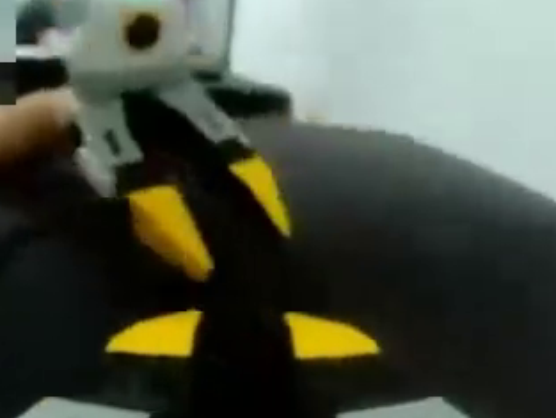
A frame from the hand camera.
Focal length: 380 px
What's the as-the-crow-flies distance from the spot at (439, 299) to the spot at (446, 225)?
a. 8.2 centimeters b. 21.5 centimeters c. 13.3 centimeters d. 35.0 centimeters
=> c. 13.3 centimeters
What's the as-the-crow-flies distance from the spot at (39, 379) to the spot at (52, 326)?
a. 1.7 centimeters b. 3.3 centimeters
=> b. 3.3 centimeters
What's the as-the-crow-flies distance from the spot at (485, 6) to the spot at (356, 171)?
a. 6.0 centimeters b. 40.2 centimeters c. 21.3 centimeters d. 11.3 centimeters
=> b. 40.2 centimeters
